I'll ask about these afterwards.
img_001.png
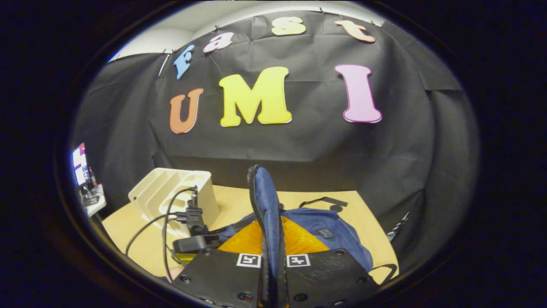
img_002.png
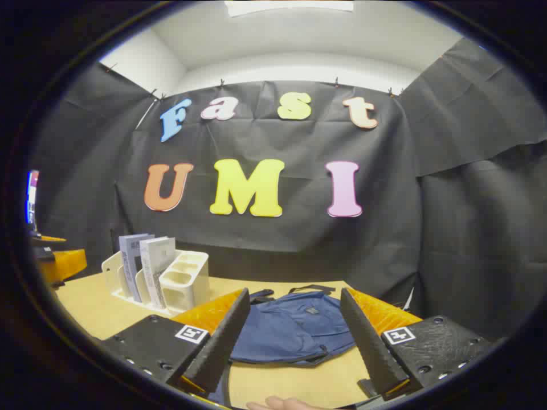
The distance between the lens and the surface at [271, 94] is 97.5 cm.
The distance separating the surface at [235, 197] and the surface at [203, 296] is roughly 52.6 cm.
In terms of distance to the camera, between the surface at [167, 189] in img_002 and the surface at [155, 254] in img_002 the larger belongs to the surface at [167, 189] in img_002.
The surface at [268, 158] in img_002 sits 90.3 cm from the camera.
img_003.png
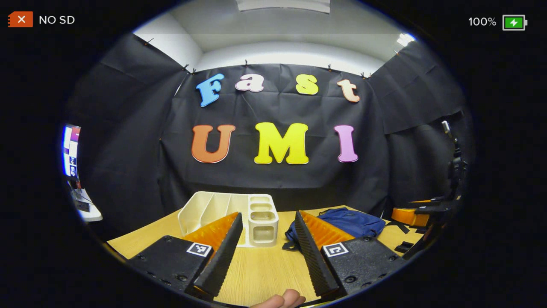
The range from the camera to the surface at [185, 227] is 34.9 cm.
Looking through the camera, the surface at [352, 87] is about 85.6 cm away.
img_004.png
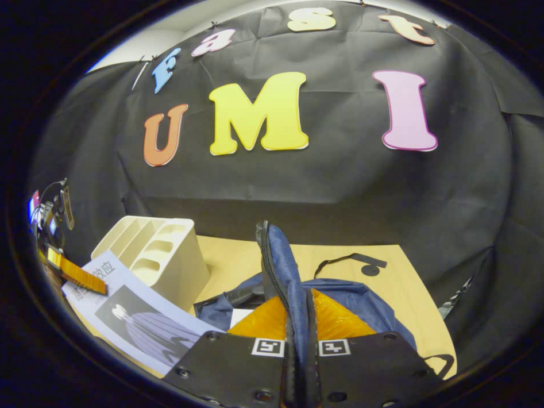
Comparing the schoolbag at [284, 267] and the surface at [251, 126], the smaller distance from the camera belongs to the schoolbag at [284, 267].
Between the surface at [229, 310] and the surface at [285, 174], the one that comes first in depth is the surface at [229, 310].
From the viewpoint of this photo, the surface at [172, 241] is 39.4 cm away.
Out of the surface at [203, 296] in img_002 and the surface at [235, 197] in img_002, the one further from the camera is the surface at [235, 197] in img_002.
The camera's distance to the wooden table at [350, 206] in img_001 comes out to 49.3 cm.
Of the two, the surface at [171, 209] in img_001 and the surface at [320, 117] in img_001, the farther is the surface at [320, 117] in img_001.
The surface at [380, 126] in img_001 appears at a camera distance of 40.5 cm.
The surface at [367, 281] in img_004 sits 40.7 cm from the camera.
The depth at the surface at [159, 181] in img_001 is 45.2 cm.
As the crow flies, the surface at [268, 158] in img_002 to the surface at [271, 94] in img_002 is 52.2 cm.
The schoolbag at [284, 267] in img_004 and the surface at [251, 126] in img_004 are 54.3 cm apart.
